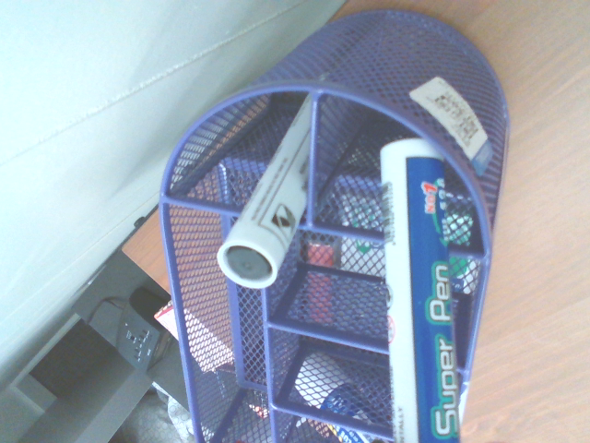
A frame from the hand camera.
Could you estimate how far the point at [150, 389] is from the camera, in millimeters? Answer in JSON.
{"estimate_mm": 1270}
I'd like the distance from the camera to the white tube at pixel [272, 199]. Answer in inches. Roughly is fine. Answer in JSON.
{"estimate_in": 6}
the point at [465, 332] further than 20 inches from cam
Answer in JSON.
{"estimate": false}
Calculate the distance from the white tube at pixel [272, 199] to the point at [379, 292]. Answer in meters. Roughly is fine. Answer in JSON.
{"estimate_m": 0.08}
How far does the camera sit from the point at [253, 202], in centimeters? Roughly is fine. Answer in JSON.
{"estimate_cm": 16}
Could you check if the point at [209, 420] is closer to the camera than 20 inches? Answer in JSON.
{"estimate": true}
